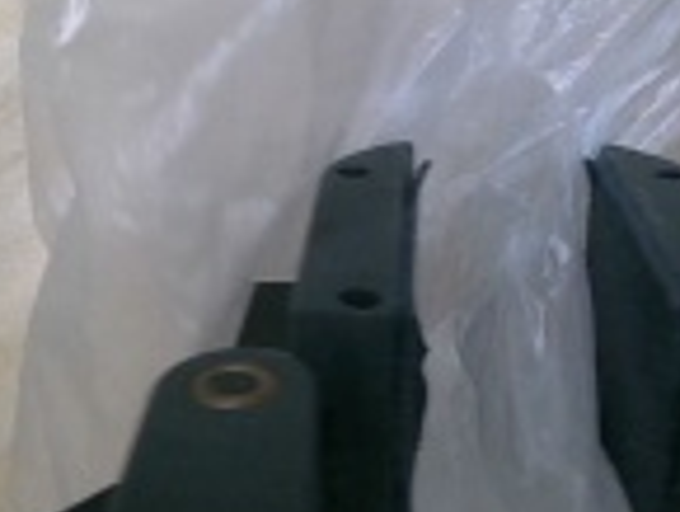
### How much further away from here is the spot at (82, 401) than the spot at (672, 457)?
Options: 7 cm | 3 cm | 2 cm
3 cm

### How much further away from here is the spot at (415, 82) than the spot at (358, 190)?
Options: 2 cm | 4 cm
2 cm

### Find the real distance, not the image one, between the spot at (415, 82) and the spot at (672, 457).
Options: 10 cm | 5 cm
5 cm

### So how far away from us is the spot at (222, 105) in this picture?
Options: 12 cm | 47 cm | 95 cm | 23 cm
12 cm

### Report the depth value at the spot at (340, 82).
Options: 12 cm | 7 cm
12 cm

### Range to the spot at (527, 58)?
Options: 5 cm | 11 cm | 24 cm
11 cm

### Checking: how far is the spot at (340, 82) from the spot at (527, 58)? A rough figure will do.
2 cm

